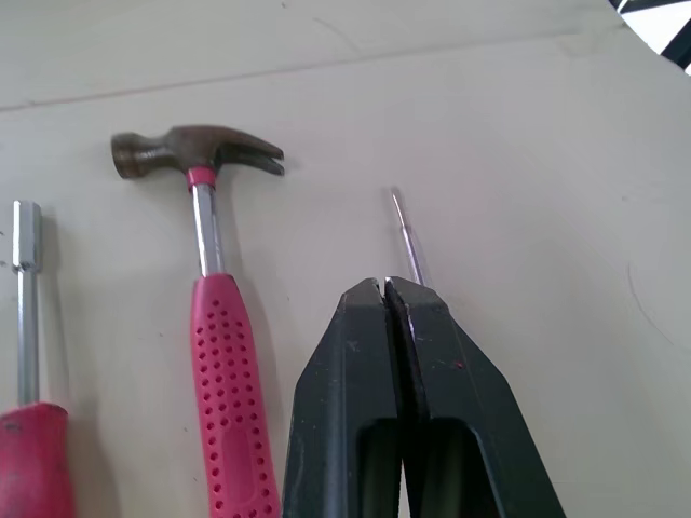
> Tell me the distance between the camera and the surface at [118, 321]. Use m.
About 0.159 m
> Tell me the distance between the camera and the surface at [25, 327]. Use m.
About 0.152 m
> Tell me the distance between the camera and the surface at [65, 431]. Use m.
About 0.140 m
